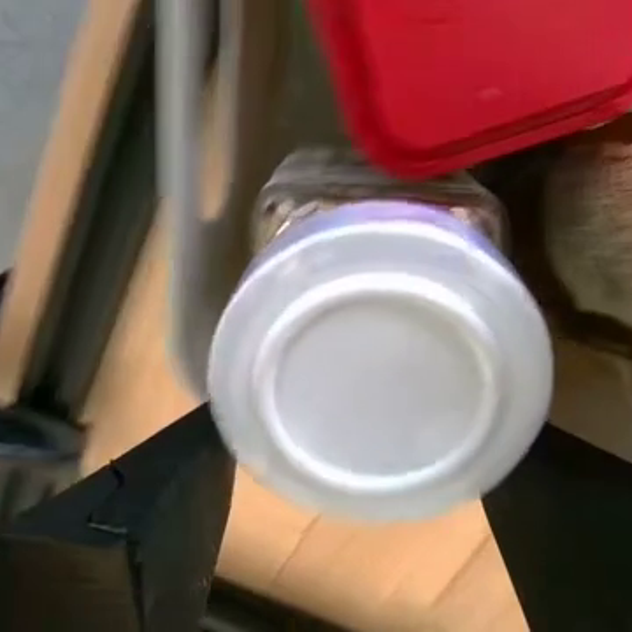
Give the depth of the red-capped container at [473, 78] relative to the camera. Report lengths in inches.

3.1 inches.

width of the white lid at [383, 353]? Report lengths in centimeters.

4.1 centimeters.

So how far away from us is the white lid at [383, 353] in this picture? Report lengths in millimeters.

68 millimeters.

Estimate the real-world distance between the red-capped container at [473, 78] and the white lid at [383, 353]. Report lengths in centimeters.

4.2 centimeters.

